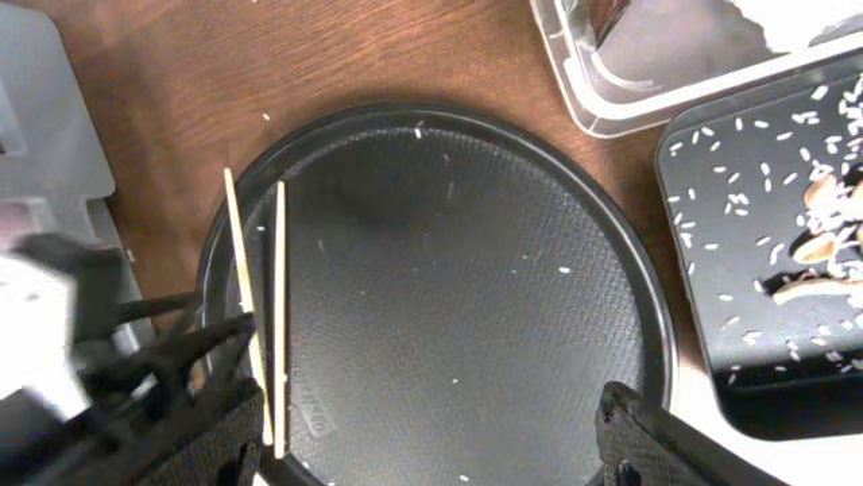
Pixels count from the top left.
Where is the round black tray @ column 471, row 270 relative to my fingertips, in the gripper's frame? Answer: 2.9 cm right / 7.5 cm down / 20.1 cm forward
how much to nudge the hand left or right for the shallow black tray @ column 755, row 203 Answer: 18.9 cm right
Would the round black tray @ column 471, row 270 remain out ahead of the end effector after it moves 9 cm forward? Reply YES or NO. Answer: YES
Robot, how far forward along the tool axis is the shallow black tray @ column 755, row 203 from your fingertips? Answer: 16.8 cm
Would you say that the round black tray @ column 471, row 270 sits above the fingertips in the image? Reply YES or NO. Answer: YES
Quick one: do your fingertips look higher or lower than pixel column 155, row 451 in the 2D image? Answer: higher
